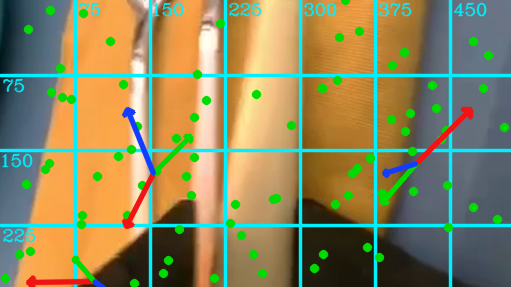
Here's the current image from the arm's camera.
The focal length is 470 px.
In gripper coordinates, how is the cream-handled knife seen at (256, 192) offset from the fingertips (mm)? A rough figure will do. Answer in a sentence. Along the gripper's own axes, the cream-handled knife seen at (256, 192) is offset from the fingertips by 1 mm to the right, 13 mm up and 14 mm back.
